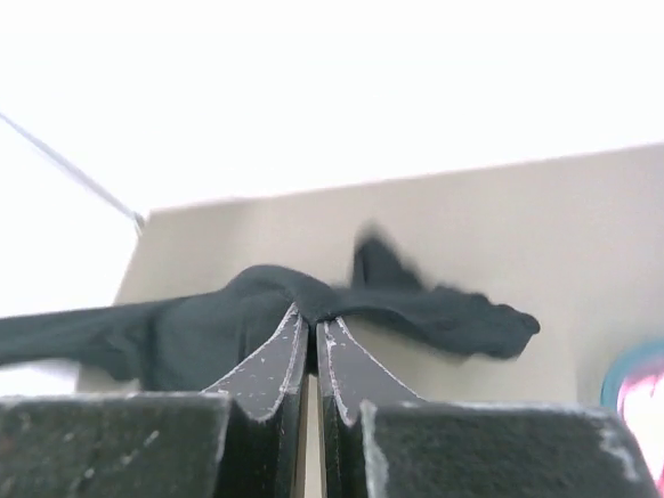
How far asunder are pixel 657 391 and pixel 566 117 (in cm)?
39.7

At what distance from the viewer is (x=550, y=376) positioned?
0.57 meters

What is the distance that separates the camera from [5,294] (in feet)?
2.72

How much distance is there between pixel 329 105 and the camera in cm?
71.3

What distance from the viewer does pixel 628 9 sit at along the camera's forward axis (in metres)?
0.52

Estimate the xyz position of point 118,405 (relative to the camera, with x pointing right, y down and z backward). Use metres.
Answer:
(-0.016, 0.012, -0.034)

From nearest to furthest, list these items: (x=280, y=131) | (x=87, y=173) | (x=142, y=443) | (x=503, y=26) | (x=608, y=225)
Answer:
(x=142, y=443), (x=503, y=26), (x=608, y=225), (x=280, y=131), (x=87, y=173)

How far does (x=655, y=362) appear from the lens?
505 millimetres

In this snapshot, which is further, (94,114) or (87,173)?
(87,173)

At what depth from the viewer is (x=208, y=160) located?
88.6 cm

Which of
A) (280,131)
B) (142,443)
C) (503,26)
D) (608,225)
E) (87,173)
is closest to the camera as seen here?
(142,443)

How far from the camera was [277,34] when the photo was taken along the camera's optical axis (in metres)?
0.61

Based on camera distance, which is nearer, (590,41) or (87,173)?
(590,41)

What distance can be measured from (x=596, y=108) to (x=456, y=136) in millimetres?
199

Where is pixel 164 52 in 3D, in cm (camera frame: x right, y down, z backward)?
(-25.2, -29.5, -66.2)

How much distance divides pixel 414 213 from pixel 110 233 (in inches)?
28.47

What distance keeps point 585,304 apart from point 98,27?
78.7 centimetres

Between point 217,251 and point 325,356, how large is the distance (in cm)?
84.3

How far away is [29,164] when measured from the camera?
88.2cm

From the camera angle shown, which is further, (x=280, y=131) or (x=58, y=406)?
(x=280, y=131)

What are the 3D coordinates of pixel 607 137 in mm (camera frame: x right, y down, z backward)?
(427, -173, -692)

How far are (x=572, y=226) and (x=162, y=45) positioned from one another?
65.9 cm

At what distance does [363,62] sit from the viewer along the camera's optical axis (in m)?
0.63
